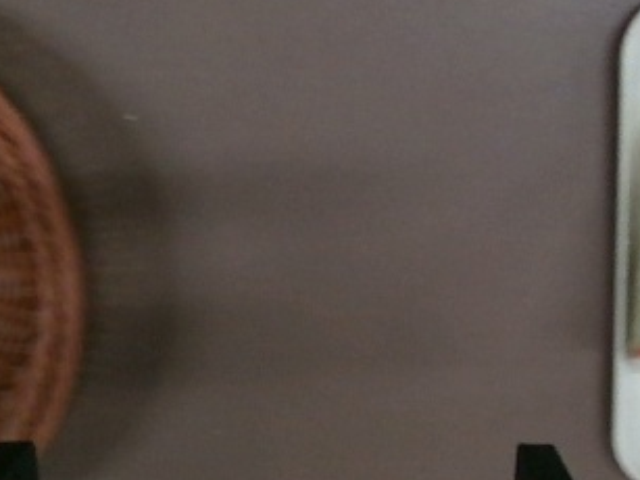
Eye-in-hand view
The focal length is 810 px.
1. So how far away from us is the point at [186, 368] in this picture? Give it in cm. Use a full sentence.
Looking through the camera, the point at [186, 368] is about 45.4 cm away.
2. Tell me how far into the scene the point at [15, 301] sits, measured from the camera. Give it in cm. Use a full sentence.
The camera is separated from the point at [15, 301] by 43.7 cm.
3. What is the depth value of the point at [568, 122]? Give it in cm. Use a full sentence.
Seen from the camera, the point at [568, 122] lies at a depth of 40.6 cm.
